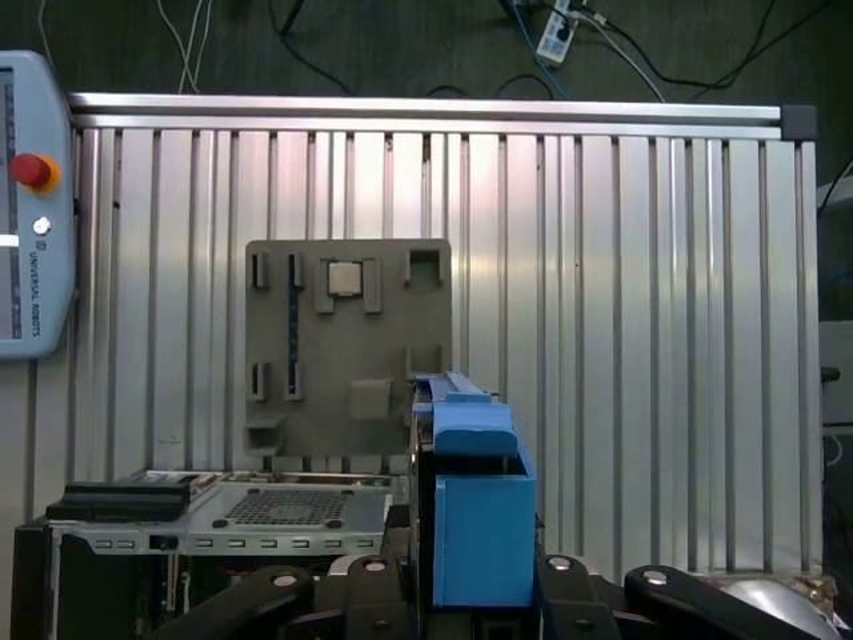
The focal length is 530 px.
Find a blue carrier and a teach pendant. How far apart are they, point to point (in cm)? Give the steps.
Blue carrier: at (473, 512), depth ~ 11.0 cm
Teach pendant: at (25, 200), depth ~ 49.9 cm
Offset across the image ~ 42.1 cm
Depth offset = 49.9 - 11.0 = 38.9 cm
Total distance = sqrt(offset across the image**2 + depth offset**2) = sqrt(42.1**2 + 38.9**2) = 57.3 cm
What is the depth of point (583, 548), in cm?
54.1
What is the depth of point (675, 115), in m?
0.557
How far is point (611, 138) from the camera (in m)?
0.558
